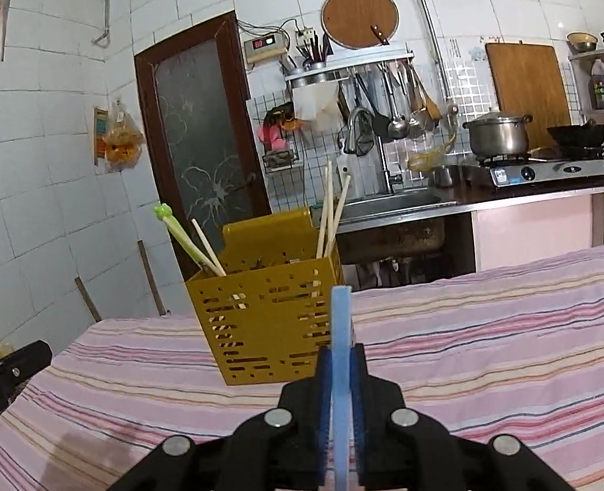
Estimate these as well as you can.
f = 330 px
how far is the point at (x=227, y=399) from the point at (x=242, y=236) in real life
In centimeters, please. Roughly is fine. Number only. 18
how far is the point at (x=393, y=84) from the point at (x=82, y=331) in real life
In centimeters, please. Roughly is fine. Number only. 184
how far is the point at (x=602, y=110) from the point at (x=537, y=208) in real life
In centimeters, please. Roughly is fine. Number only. 92
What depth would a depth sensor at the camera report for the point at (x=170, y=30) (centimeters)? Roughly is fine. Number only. 149
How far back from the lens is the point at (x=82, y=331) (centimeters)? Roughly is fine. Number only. 128
